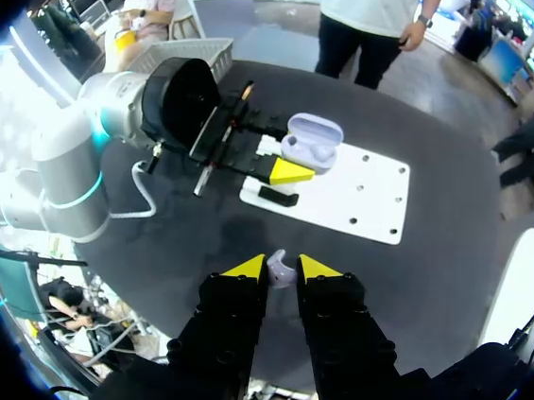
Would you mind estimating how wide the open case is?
4.5cm
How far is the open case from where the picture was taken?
17.1cm
